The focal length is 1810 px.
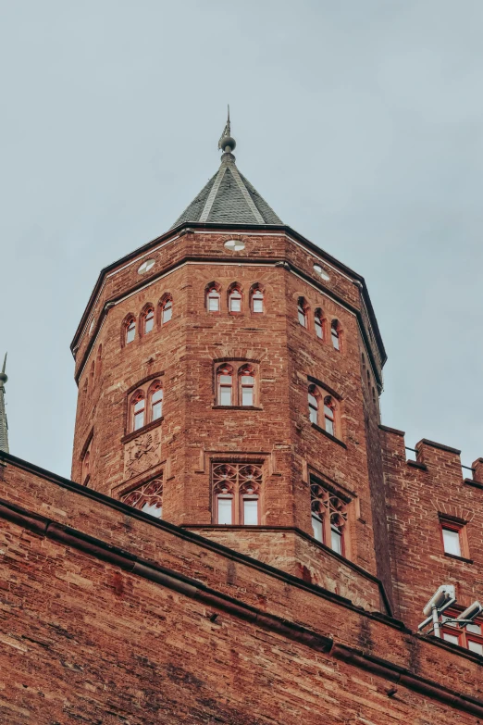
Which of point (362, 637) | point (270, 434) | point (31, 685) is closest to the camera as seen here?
point (31, 685)

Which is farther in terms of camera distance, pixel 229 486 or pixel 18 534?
pixel 229 486

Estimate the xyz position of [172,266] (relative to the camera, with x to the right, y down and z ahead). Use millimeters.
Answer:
(-1529, -2135, 40250)

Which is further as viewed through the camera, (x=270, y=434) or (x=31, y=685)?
(x=270, y=434)

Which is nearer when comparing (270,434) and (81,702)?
(81,702)

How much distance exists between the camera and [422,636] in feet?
103

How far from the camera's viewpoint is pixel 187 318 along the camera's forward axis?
38781 mm

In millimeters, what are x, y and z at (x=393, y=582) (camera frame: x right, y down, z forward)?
(3180, 4601, 37906)

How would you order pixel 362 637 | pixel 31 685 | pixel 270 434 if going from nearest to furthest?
pixel 31 685
pixel 362 637
pixel 270 434

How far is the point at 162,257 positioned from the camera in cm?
4072

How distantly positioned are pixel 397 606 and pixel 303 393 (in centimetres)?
482

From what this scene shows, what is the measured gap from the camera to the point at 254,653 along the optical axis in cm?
2856

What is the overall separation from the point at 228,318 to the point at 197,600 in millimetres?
11298

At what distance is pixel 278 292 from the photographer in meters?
39.6

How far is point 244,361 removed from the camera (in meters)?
38.0

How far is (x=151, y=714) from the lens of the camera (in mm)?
26281

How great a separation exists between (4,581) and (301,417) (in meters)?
12.0

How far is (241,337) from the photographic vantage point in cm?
3850

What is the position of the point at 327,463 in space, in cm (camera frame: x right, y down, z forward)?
(175, 206, 3700)

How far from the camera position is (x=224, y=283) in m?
39.7

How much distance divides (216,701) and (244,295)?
1383cm

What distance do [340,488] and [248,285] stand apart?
5401 millimetres

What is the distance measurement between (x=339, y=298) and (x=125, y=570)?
14.3 m
